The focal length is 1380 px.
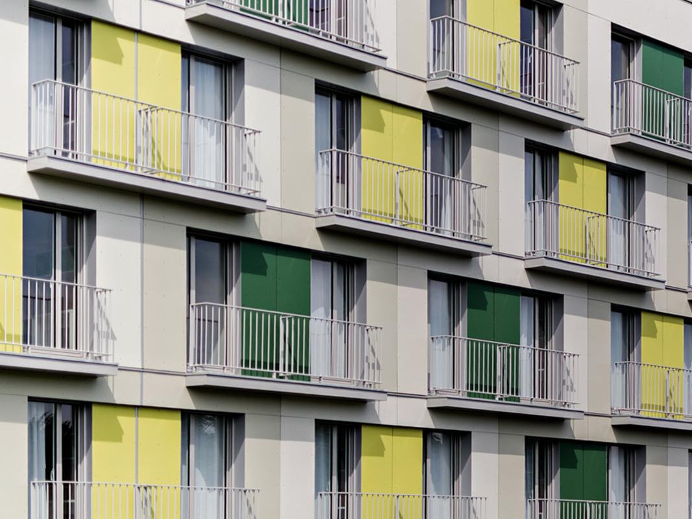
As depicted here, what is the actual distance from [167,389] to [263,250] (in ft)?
10.6

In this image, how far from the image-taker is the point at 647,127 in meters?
32.5

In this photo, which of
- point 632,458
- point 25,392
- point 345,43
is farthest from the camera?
point 632,458

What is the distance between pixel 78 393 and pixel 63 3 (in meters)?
5.95

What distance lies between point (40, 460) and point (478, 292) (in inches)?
423

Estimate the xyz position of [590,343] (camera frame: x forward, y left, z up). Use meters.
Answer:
(30.75, -5.45, -1.87)

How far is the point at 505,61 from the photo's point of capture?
95.1ft

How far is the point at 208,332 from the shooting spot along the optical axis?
75.2ft

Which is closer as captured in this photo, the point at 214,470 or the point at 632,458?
the point at 214,470

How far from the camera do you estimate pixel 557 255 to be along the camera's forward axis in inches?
1170

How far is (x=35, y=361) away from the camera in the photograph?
1977cm

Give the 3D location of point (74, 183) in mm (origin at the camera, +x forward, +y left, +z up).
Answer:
(21162, 4150, 1154)

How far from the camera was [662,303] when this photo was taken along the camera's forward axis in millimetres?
32754

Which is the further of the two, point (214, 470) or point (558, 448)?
point (558, 448)

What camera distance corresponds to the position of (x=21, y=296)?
66.6 feet

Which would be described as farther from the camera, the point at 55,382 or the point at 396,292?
the point at 396,292

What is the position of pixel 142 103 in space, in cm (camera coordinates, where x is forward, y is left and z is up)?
(2193, 323, 247)

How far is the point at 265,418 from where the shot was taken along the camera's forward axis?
23.6 m

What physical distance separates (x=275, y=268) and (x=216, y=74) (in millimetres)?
3509

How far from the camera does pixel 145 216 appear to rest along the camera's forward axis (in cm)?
2217

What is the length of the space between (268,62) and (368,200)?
3.28 metres

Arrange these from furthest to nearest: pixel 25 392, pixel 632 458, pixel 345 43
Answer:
pixel 632 458, pixel 345 43, pixel 25 392

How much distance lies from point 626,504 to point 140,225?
14.6 metres
